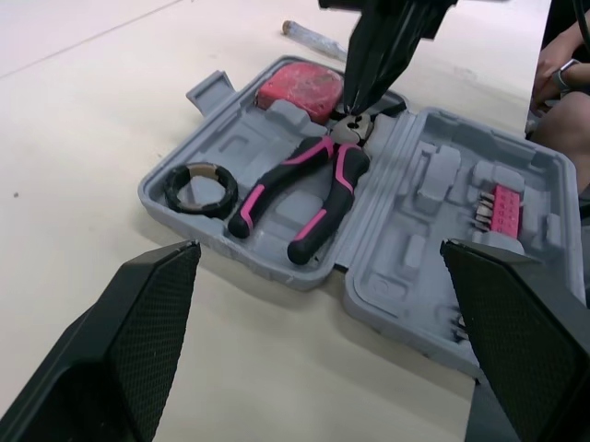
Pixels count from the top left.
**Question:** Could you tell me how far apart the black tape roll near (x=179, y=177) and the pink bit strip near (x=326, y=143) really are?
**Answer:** About 0.100 metres.

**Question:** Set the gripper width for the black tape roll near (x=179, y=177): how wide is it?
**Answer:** Somewhere near 0.043 metres.

